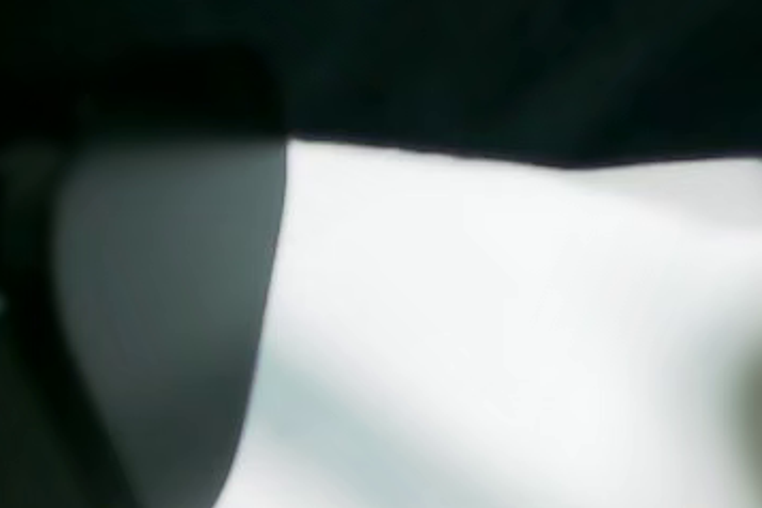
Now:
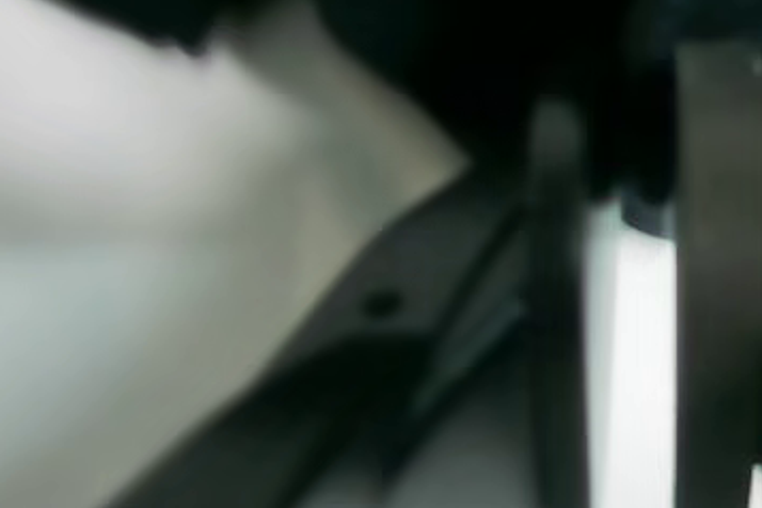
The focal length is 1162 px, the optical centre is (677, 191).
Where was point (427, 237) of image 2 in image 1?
on the gripper
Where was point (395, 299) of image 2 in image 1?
on the gripper
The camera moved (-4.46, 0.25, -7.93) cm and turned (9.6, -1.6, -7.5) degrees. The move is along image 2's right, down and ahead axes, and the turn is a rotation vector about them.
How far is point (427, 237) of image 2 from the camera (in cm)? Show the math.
In image 1: it moves with the camera, so can't triangulate
Depth by eye ≈ 9.4 cm
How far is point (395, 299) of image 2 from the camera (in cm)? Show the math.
In image 1: it moves with the camera, so can't triangulate
Depth by eye ≈ 8.7 cm
